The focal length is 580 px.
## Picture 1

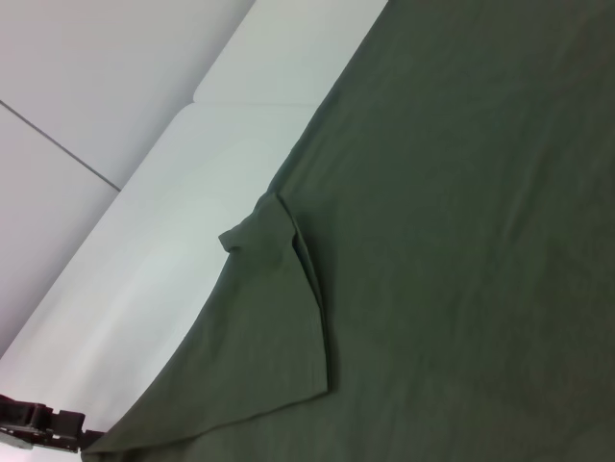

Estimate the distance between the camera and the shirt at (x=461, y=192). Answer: 0.413m
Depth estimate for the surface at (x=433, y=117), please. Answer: 0.476m
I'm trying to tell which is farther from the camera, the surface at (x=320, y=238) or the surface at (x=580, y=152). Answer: the surface at (x=320, y=238)
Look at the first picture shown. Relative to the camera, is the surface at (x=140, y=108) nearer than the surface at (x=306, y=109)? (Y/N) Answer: N
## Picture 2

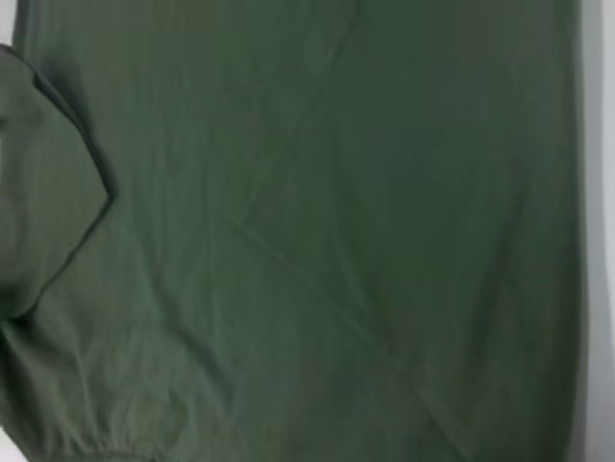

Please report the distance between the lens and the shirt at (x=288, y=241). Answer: 0.277m
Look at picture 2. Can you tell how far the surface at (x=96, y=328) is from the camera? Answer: 0.381m
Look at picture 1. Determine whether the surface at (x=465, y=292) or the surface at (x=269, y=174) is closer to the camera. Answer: the surface at (x=465, y=292)
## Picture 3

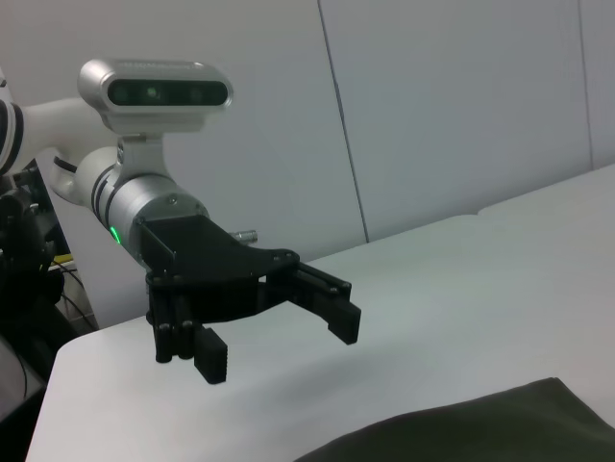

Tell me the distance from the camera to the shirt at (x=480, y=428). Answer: 0.398m
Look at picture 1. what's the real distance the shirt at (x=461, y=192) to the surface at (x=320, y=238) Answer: 0.124m
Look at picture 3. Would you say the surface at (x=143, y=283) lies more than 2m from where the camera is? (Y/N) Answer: N
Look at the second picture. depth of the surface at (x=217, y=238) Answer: 0.313m
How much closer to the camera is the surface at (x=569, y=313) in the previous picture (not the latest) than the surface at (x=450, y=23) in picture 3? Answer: 0.604m
